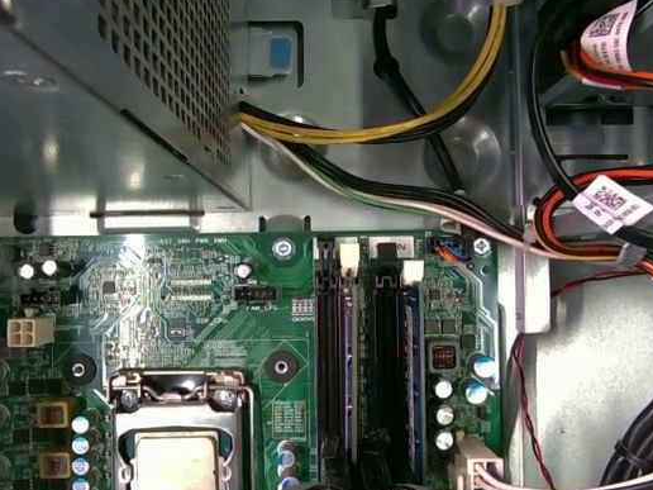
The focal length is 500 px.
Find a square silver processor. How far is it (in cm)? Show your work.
Location: (177, 467)
Opposite edges: (134, 476), (219, 476)
Span in pixels = 219 - 134 = 85 px
Physical span ≈ 3.0 cm
Distance = focal length × physical span / span in pixels = 500 × 3.0 / 85 = 17.6 cm
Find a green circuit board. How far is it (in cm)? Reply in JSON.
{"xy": [158, 303], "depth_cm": 18.5}
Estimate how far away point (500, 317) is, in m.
0.192
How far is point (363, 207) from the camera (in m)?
0.191
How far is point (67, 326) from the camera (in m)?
0.184
